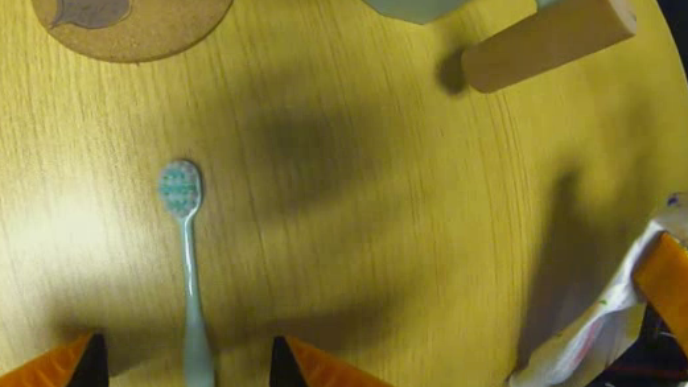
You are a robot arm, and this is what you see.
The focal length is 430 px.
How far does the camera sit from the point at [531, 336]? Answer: 232 millimeters
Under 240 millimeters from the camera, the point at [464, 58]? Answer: yes
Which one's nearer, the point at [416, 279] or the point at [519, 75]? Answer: the point at [519, 75]
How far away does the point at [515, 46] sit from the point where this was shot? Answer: 138 millimeters
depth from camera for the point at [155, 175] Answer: 141 millimeters
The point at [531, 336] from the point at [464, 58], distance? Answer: 183 millimeters
